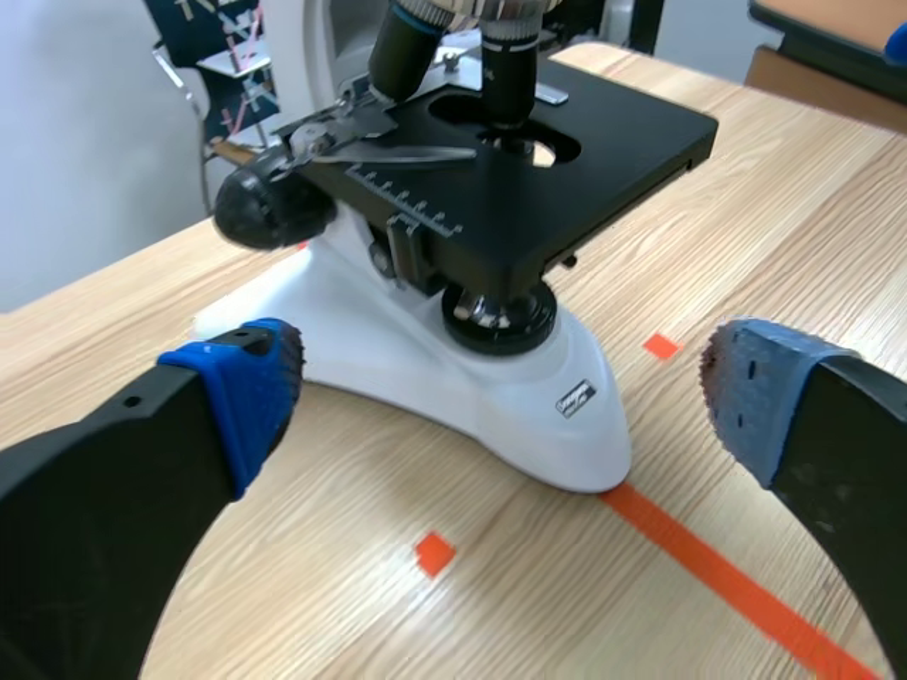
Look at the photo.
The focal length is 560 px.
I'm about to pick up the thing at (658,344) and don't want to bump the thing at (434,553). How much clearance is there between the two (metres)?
0.197
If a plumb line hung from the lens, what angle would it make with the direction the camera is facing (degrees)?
42
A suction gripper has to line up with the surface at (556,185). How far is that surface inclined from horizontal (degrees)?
2
